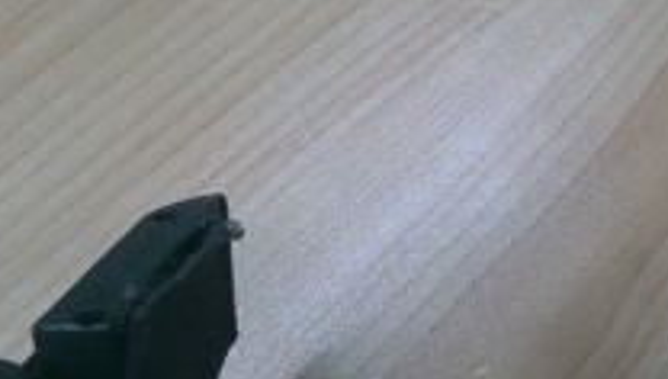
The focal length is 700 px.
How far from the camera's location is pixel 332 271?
12.6cm

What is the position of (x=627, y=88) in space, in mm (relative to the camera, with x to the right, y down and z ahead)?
(61, -21, 139)

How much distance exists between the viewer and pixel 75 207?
0.141 m

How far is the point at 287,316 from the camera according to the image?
12.2 centimetres

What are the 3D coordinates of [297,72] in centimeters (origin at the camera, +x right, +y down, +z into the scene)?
(-0.8, -2.5, 15.3)

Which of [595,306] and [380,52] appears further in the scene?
[380,52]

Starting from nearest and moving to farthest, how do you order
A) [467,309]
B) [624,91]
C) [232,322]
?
[232,322]
[467,309]
[624,91]

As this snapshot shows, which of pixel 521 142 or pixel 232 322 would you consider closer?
pixel 232 322

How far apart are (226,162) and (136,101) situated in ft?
0.091

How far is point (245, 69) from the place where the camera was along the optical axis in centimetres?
15.5

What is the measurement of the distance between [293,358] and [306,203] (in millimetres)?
30

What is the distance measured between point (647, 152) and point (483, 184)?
0.033m

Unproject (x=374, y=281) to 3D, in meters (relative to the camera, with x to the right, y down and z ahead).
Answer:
(0.007, 0.016, 0.124)

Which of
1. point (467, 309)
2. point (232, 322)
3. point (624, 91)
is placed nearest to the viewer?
point (232, 322)

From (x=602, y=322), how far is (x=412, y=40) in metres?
0.074

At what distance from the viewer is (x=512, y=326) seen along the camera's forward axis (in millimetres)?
116

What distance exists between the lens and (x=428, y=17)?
6.17 inches

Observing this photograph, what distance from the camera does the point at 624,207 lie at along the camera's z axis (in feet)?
0.408

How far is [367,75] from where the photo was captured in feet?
0.492

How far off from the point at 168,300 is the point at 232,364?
47mm

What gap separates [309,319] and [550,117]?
6.3cm

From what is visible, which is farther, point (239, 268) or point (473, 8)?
point (473, 8)

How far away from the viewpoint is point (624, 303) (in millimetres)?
115
